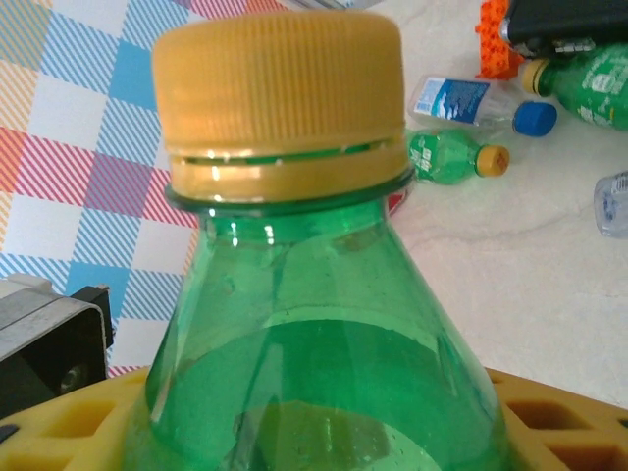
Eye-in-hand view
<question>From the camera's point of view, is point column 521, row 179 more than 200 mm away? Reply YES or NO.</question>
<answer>YES.</answer>
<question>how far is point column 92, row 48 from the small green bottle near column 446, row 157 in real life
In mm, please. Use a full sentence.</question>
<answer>The real-world distance between the small green bottle near column 446, row 157 and point column 92, row 48 is approximately 527 mm.</answer>
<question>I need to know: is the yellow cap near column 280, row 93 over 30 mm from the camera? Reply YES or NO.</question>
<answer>YES.</answer>
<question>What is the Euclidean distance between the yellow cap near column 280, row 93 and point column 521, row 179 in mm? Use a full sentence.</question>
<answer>The straight-line distance between the yellow cap near column 280, row 93 and point column 521, row 179 is 388 mm.</answer>
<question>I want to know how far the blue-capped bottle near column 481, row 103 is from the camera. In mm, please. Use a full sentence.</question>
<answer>Looking through the camera, the blue-capped bottle near column 481, row 103 is about 367 mm away.</answer>
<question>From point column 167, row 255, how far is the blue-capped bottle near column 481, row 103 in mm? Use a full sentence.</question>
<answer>As the crow flies, point column 167, row 255 to the blue-capped bottle near column 481, row 103 is 535 mm.</answer>
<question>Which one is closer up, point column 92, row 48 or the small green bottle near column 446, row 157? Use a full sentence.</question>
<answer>Measured from the camera, the closer of point column 92, row 48 and the small green bottle near column 446, row 157 is the small green bottle near column 446, row 157.</answer>
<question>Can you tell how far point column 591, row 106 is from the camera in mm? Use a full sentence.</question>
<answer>Point column 591, row 106 appears at a camera distance of 292 mm.</answer>
